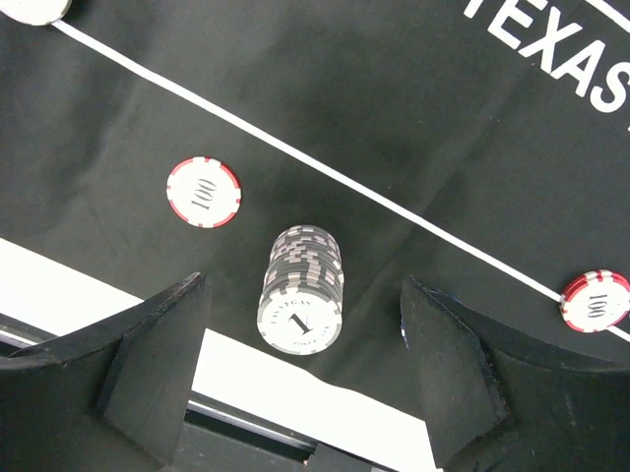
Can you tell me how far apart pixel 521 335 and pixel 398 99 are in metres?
0.14

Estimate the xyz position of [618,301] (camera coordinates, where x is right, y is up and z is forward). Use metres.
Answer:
(0.184, -0.040, 0.230)

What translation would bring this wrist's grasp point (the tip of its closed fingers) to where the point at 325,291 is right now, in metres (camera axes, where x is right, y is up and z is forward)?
(0.009, -0.007, 0.029)

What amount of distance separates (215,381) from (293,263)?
13.7 centimetres

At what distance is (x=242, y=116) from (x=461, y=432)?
0.539 feet

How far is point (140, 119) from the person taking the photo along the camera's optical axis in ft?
0.64

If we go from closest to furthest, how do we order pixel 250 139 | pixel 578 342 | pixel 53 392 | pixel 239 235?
pixel 53 392
pixel 250 139
pixel 239 235
pixel 578 342

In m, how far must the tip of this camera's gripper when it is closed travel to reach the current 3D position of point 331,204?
0.07

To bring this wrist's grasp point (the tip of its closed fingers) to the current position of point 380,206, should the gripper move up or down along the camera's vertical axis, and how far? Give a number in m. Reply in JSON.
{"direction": "up", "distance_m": 0.034}

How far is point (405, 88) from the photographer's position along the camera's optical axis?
0.19 metres

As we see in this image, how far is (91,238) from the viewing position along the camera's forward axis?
22.6 centimetres

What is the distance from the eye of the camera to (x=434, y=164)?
0.665 feet

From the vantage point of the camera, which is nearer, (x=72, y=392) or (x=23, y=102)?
(x=72, y=392)

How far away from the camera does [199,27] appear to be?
6.99 inches

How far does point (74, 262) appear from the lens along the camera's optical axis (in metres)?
0.23

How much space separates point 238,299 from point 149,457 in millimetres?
149

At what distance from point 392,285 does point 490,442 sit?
0.16 metres

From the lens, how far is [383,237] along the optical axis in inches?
8.72

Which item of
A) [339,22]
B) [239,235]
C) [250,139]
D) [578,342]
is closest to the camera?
[339,22]

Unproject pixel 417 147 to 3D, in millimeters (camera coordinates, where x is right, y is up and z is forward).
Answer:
(54, 45, 199)

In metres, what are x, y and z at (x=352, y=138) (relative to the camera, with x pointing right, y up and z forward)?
(0.020, 0.049, 0.198)

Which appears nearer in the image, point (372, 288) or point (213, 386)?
point (372, 288)

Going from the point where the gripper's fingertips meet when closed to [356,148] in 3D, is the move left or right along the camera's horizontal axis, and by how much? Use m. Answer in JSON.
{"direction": "right", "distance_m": 0.026}

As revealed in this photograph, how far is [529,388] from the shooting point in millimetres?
63

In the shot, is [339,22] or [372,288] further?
[372,288]

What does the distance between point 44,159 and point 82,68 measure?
0.06m

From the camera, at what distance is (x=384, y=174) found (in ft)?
0.68
